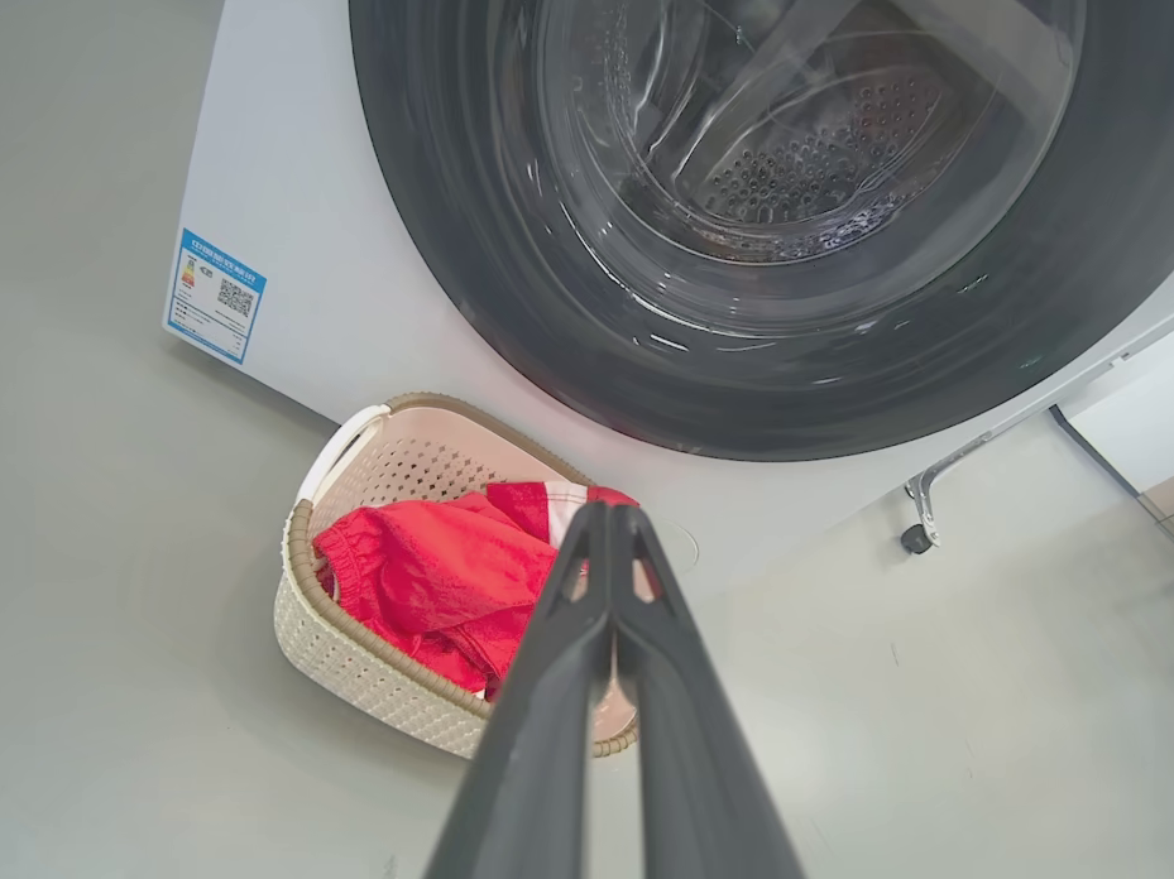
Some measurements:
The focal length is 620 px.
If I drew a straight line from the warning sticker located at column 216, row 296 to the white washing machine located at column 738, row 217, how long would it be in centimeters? 39.6
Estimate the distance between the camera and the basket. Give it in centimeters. 50.1
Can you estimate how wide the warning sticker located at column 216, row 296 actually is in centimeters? 6.8
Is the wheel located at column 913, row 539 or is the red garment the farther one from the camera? wheel
